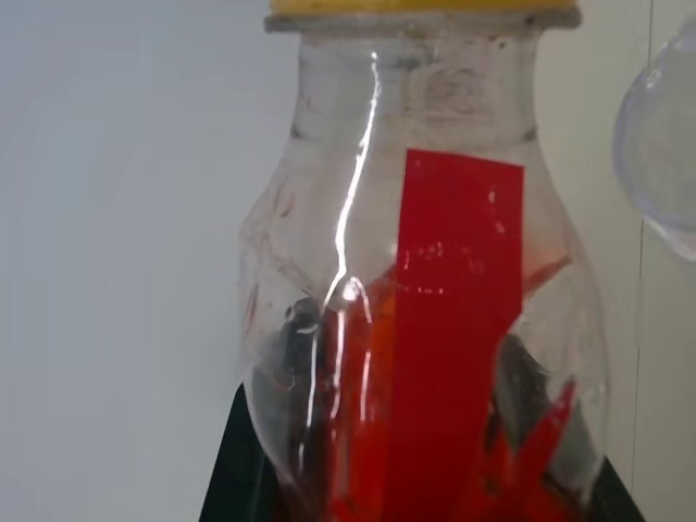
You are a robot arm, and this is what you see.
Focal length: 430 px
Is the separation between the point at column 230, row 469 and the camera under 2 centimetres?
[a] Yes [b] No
[b] No
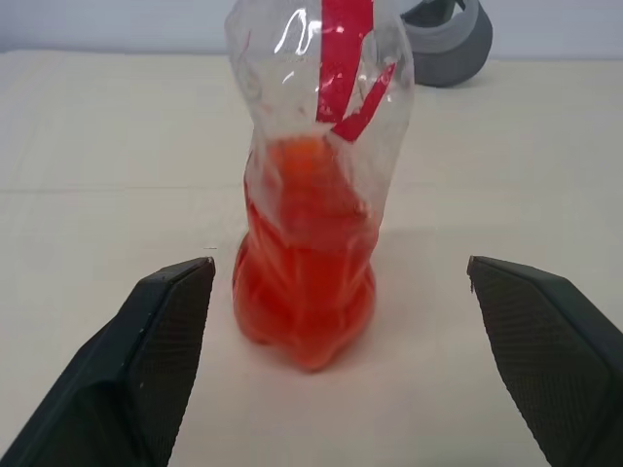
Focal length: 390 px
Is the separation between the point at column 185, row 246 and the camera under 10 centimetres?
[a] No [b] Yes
[a] No
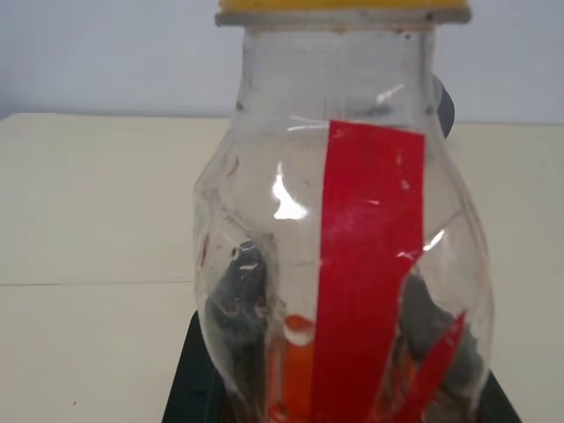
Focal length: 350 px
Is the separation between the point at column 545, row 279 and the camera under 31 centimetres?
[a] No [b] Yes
[b] Yes
